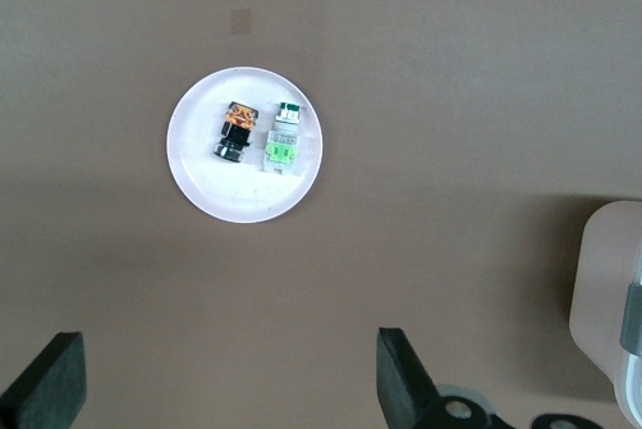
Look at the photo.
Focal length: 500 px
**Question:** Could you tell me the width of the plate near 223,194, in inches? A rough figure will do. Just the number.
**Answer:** 7

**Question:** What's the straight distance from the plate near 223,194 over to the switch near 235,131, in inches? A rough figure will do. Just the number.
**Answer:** 3

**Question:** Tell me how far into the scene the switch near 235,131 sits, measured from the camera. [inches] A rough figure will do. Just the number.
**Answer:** 23

